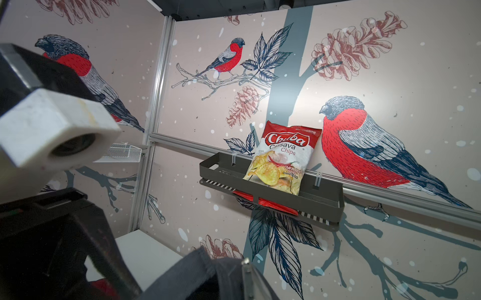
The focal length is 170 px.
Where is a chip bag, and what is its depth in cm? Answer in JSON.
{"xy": [284, 150], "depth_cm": 49.0}
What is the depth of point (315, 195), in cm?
49.7
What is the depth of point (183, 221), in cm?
75.1
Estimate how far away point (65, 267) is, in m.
0.115
